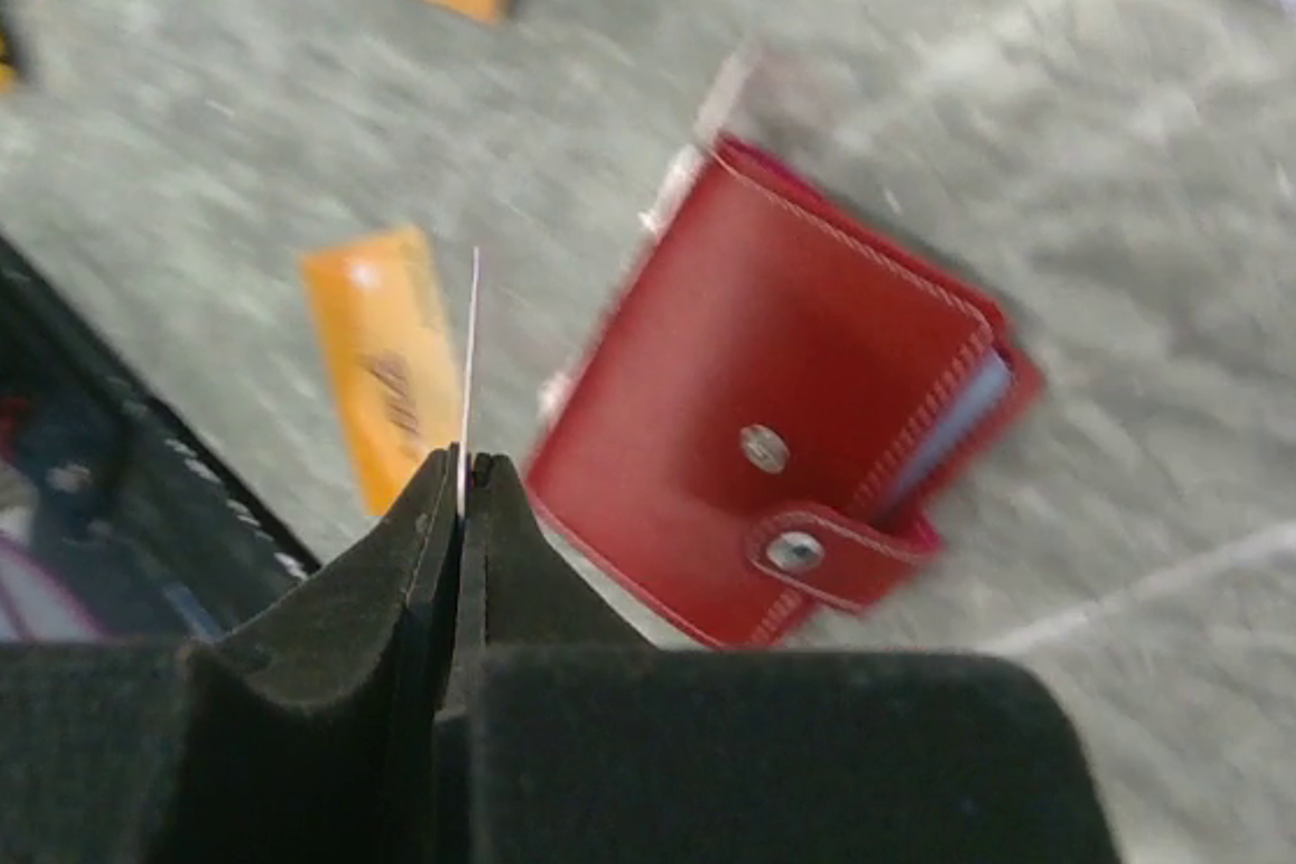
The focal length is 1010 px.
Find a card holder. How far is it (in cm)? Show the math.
Position in the image: (807, 372)
Endpoints: (609, 318), (924, 516)
Apparent size = sqrt((924 - 609)^2 + (516 - 318)^2) = 372 px
Actual size ≈ 7.9 cm
Distance from the camera = focal length * actual size / apparent size = 1010 * 7.9 / 372 = 21.4 cm
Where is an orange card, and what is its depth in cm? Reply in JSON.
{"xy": [370, 277], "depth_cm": 29.9}
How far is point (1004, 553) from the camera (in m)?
0.209
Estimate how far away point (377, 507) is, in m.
0.321
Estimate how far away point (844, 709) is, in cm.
3.2
